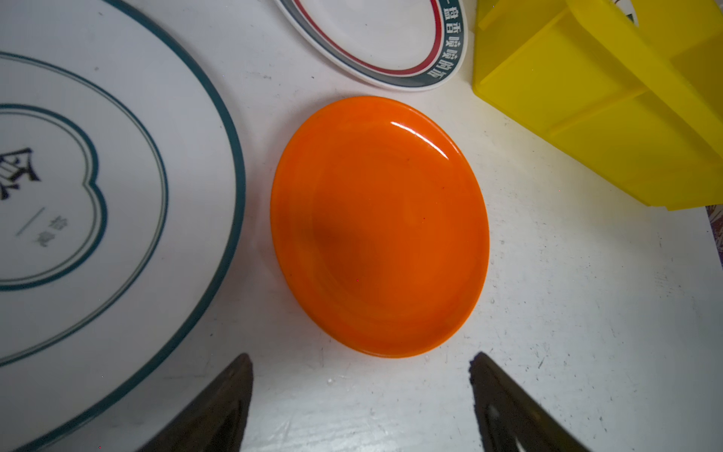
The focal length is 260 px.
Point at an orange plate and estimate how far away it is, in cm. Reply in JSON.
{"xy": [380, 231], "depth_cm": 16.4}
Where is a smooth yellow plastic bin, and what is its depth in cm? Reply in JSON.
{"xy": [611, 87], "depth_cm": 19.8}
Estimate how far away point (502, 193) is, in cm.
23.0
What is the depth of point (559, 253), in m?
0.246
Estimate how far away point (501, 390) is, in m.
0.075
